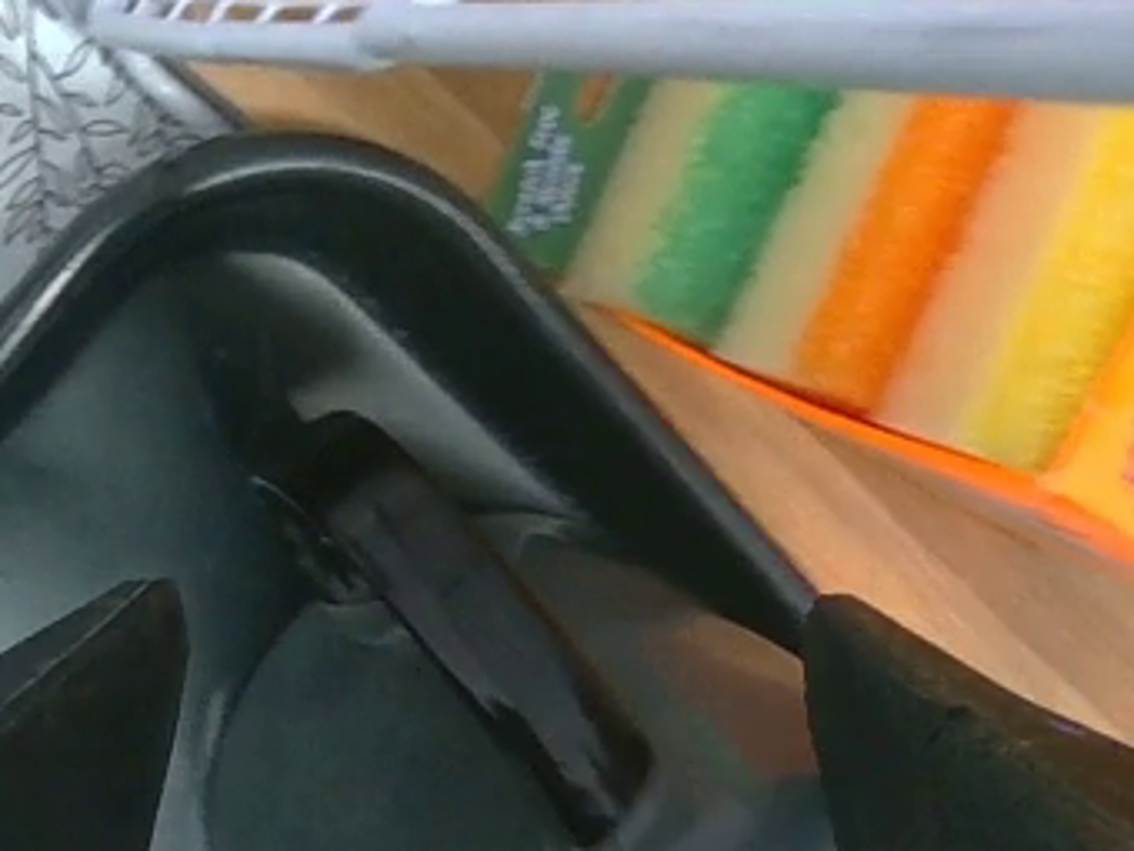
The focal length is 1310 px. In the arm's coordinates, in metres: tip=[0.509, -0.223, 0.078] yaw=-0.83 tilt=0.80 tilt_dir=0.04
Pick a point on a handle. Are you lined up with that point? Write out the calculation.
Handle: at (375, 528)
Where the gripper would land if lowered vertically: (488, 624)
Gap right in the picture ≈ -0.007 m
Gap up in the picture ≈ 0.009 m
Picture right, in the arm's axes = (cos(yaw), sin(yaw)) = (cos(-0.83), sin(-0.83)) = (0.675, -0.738)
Picture up, in the arm's axes = (-sin(yaw), cos(yaw)) = (0.738, 0.675)
Move = gap right · picture right + gap up · picture up = -0.007 · (0.675, -0.738) + 0.009 · (0.738, 0.675) = (0.002, 0.011) m
Goal = tip + move = (0.509, -0.223) + (0.002, 0.011) = (0.511, -0.212) m
Distance to move = √(0.002² + 0.011²) = 0.011 m
Lined up (within 0.02 m)? 0.011 < 0.02, so yes
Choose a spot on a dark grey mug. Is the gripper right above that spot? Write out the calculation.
Dark grey mug: at (515, 805)
Where the gripper would land if lowered vertically: (488, 624)
Gap right in the picture ≈ -0.001 m
Gap up in the picture ≈ -0.020 m
Picture right, in the arm's axes = (cos(yaw), sin(yaw)) = (cos(-0.83), sin(-0.83)) = (0.675, -0.738)
Picture up, in the arm's axes = (-sin(yaw), cos(yaw)) = (0.738, 0.675)
Move = gap right · picture right + gap up · picture up = -0.001 · (0.675, -0.738) + (-0.020) · (0.738, 0.675) = (-0.015, -0.013) m
Goal = tip + move = (0.509, -0.223) + (-0.015, -0.013) = (0.494, -0.236) m
Distance to move = √((-0.015)² + (-0.013)²) = 0.01985 m
Lined up (within 0.02 m)? 0.01985 < 0.02, so yes
